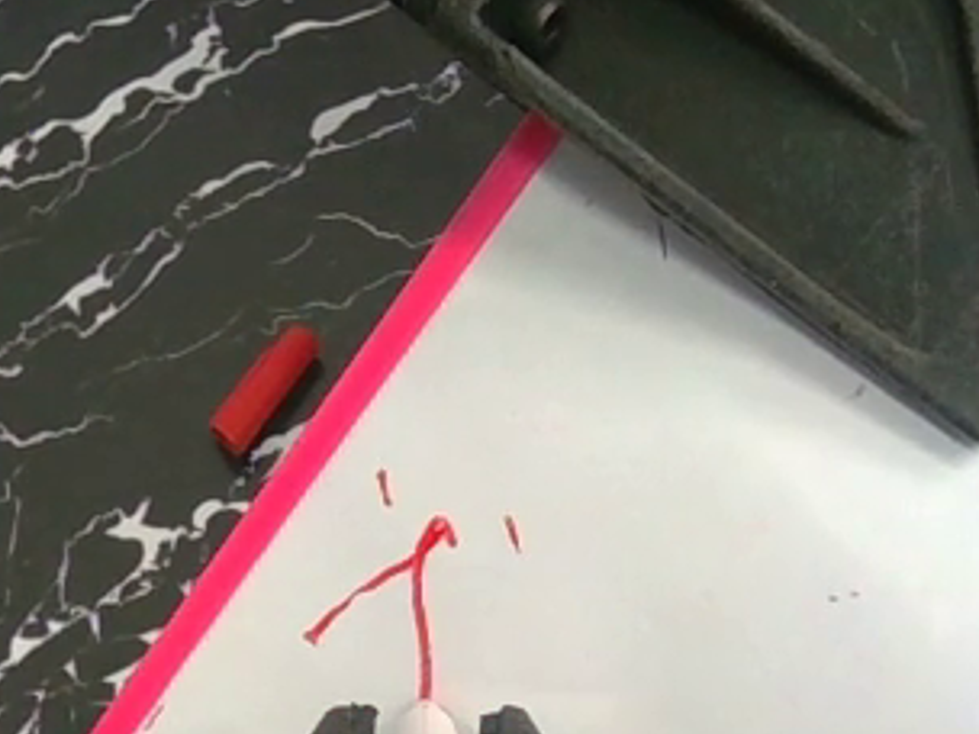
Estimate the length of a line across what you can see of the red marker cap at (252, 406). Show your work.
Actual size ≈ 4.5 cm
Opposite edges: (219, 450), (312, 327)
Size in pixels = √((312 - 219)² + (450 - 327)²) = 154 px
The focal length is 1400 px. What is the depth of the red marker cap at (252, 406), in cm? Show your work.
Distance from the camera = focal length × actual size / size in pixels = 1400 × 4.5 / 154 = 40.9 cm
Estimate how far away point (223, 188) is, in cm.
43.8
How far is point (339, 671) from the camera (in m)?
0.188
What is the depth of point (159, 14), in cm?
47.8
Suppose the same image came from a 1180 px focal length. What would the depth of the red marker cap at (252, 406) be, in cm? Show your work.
Distance from the camera = focal length × actual size / size in pixels = 1180 × 4.5 / 154 = 34.5 cm
